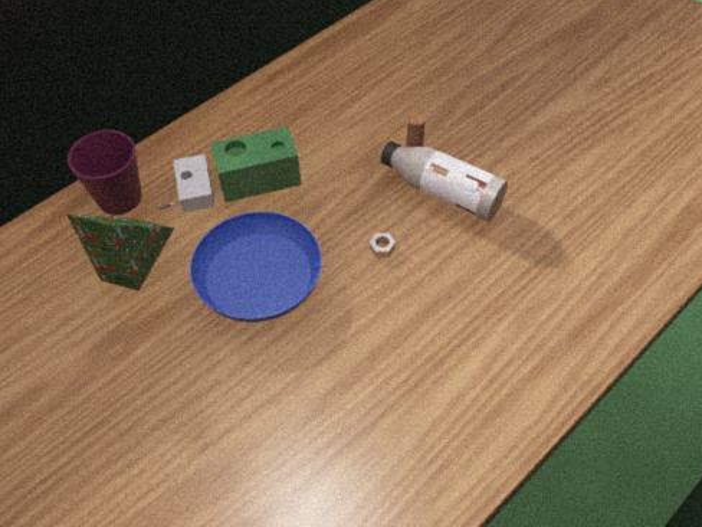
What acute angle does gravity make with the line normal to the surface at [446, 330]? Around 0°
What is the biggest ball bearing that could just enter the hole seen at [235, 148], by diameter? Around 2.6 centimeters
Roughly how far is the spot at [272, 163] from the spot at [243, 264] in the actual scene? Around 12.7 centimeters
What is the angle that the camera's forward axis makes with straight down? Around 35°
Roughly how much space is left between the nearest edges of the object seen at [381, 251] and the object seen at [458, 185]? Around 7.2 centimeters
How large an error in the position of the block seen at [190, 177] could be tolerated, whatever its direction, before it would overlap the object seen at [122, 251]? Around 2.3 centimeters
